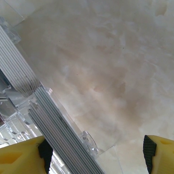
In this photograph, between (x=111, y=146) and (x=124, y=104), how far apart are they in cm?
5.9

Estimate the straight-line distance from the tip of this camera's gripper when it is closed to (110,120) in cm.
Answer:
9.4

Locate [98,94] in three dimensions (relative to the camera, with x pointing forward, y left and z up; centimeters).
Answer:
(18.3, -1.4, -1.0)

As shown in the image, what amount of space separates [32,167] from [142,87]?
0.502ft

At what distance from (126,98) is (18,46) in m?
0.152

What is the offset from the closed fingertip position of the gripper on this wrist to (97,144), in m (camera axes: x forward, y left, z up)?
(0.093, -0.007, -0.040)

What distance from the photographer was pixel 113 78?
0.182 meters

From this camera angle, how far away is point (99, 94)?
183 millimetres

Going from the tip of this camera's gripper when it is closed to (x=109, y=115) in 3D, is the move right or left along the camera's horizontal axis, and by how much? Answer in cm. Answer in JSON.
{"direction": "right", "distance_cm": 2.2}

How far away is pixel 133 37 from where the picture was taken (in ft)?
0.586

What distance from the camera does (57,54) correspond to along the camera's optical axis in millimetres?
184

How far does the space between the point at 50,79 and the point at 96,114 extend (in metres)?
0.075

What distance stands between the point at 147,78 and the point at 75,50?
3.90 inches

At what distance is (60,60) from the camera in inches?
7.25

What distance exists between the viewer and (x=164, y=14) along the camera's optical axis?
17.6cm

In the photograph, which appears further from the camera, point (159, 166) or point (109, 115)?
point (109, 115)

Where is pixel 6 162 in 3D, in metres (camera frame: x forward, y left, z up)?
(0.072, 0.039, -0.037)

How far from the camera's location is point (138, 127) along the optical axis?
0.598ft

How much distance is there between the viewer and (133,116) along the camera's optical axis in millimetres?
182

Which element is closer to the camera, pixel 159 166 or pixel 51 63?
pixel 159 166

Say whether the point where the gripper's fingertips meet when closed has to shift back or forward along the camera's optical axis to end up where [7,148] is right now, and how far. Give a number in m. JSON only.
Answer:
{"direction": "back", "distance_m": 0.018}

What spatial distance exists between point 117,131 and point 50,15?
0.562 ft

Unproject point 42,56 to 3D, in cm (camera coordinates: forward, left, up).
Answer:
(18.5, 5.6, 3.9)

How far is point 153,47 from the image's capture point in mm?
178
